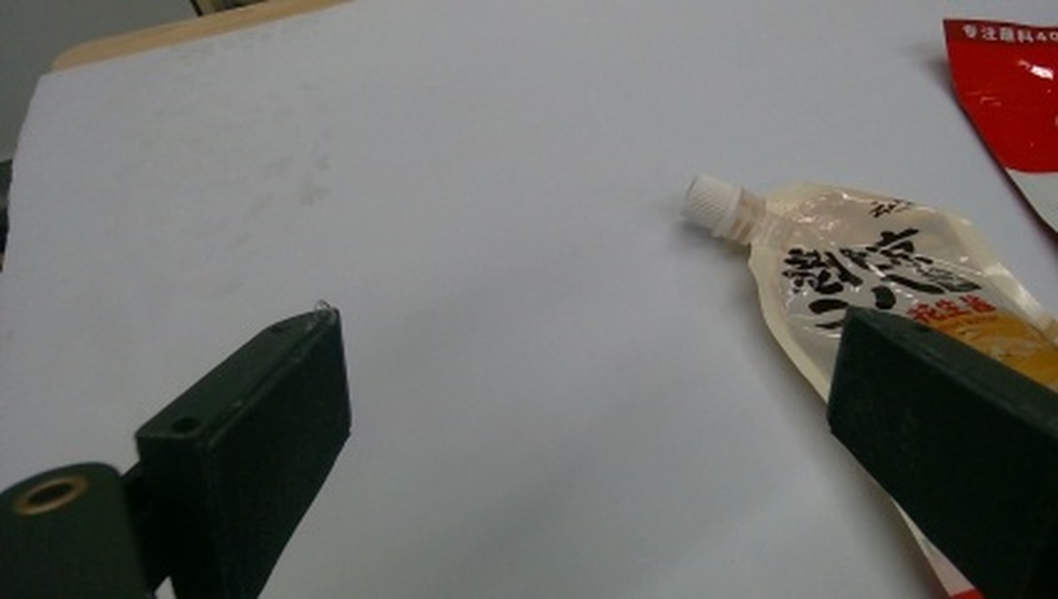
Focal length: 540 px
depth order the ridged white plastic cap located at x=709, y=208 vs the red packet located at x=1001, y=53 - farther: The red packet
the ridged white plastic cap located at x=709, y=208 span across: 17 mm
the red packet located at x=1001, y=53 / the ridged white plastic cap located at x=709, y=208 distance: 199 mm
